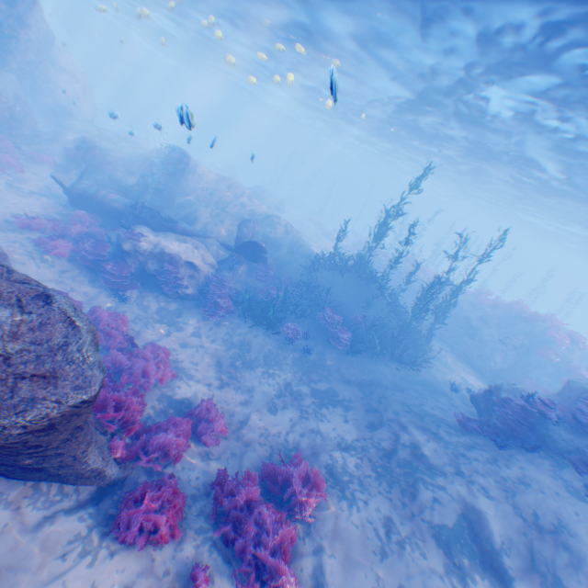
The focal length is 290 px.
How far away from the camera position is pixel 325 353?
13492 millimetres

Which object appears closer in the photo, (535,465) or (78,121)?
(535,465)

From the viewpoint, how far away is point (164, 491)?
18.0 feet

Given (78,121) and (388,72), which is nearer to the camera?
(388,72)

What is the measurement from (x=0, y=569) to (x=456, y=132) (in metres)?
27.5

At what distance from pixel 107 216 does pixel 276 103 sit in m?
39.5

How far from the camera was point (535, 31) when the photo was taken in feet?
30.3

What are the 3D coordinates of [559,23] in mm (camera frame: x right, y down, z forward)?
(7713, -7873, 8555)

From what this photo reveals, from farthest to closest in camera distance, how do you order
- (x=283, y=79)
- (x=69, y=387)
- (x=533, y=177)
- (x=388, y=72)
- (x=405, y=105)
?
(x=283, y=79)
(x=533, y=177)
(x=405, y=105)
(x=388, y=72)
(x=69, y=387)

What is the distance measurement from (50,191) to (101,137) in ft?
30.2

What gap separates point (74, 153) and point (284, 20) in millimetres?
15834

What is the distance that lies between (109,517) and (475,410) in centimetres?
1239

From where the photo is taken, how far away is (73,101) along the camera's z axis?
25094 mm

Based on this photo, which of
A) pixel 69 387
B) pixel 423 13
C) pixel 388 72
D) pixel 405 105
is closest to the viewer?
pixel 69 387

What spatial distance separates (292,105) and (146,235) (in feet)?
118

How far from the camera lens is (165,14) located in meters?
26.8

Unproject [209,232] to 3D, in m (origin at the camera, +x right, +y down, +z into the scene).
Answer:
(-4.58, -3.29, 15.84)

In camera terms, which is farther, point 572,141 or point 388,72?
point 388,72

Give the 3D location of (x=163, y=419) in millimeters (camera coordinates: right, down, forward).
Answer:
(-3267, 3129, 7336)

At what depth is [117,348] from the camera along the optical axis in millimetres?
9156

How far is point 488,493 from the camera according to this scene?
7.23 meters

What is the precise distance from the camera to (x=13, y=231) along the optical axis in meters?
11.9

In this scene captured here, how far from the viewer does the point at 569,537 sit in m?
6.41
